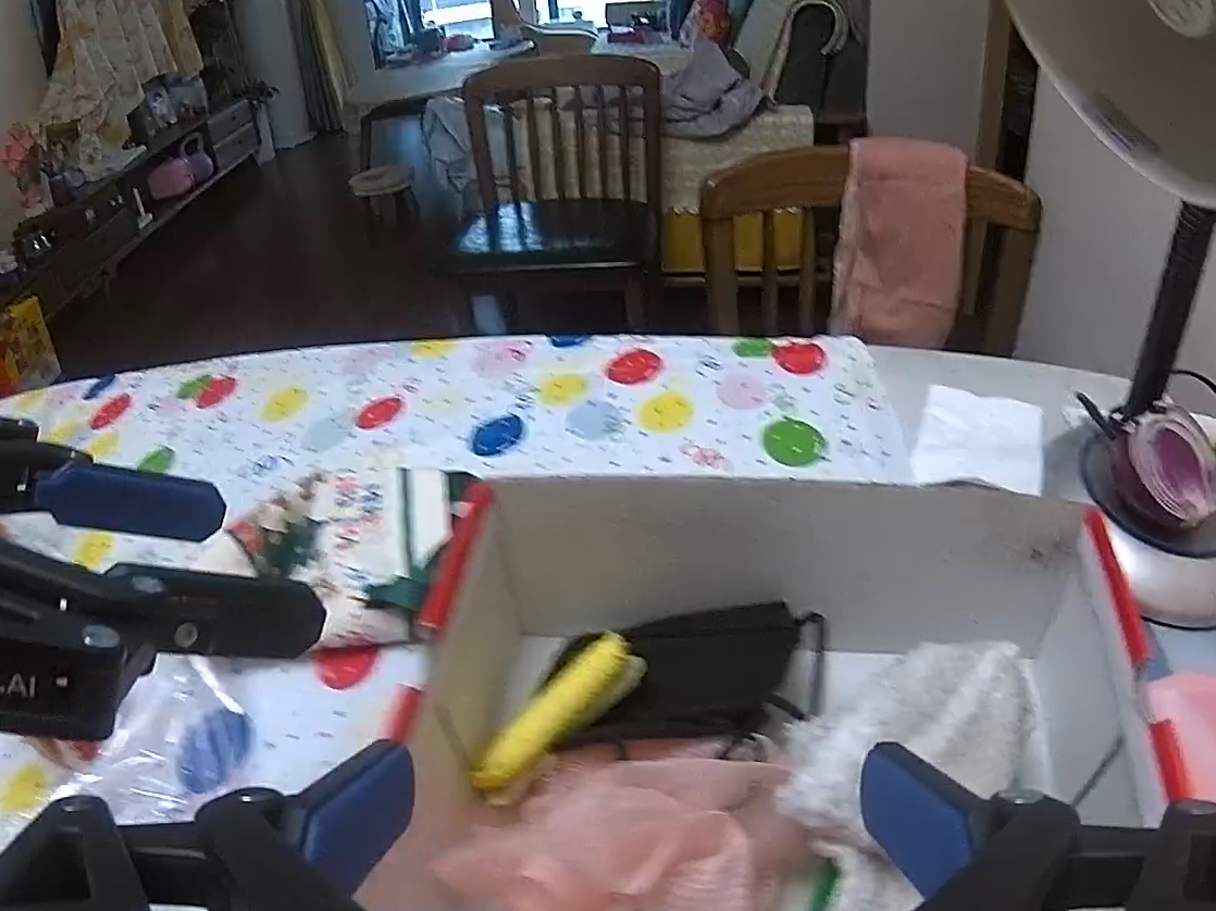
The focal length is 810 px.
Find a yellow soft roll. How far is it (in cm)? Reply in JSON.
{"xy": [557, 715], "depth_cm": 32.7}
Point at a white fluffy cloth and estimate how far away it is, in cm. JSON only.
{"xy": [932, 726], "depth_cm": 26.9}
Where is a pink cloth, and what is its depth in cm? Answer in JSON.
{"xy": [638, 868], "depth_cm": 25.0}
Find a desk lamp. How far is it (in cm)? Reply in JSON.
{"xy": [1182, 259], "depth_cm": 36.0}
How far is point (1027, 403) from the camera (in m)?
0.537
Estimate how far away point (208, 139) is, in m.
3.219
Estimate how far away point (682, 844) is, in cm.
24.4
